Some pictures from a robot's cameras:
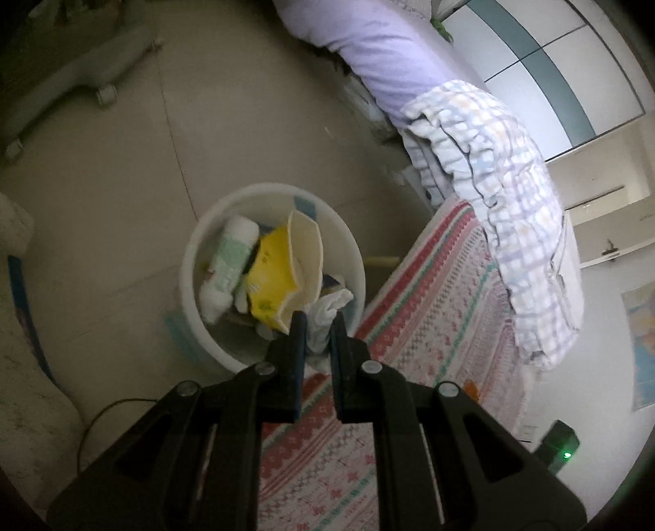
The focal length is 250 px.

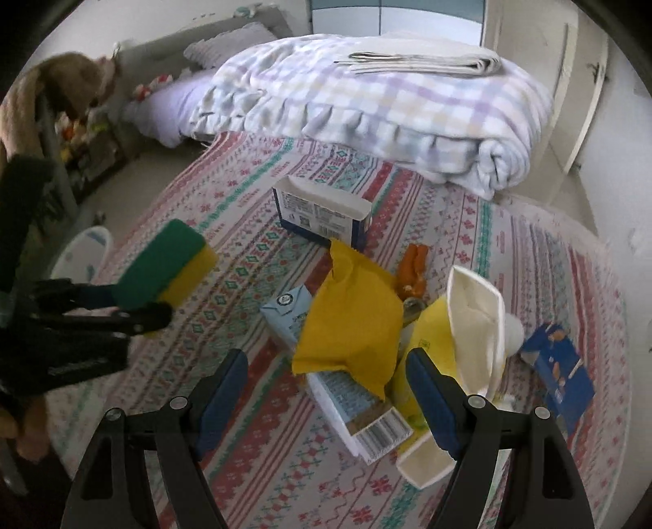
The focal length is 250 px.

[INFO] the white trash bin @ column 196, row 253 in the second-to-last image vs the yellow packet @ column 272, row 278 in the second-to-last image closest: The white trash bin.
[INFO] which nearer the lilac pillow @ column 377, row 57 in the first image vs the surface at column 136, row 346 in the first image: The surface at column 136, row 346 in the first image.
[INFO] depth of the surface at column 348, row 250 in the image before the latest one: 10.8 inches.
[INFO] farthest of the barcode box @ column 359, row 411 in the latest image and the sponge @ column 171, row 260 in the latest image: The sponge.
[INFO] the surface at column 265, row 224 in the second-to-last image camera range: 10.6 inches.
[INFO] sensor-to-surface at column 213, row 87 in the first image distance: 21.6 inches.
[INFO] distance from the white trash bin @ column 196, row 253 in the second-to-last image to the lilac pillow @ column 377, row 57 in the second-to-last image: 25.1 inches.
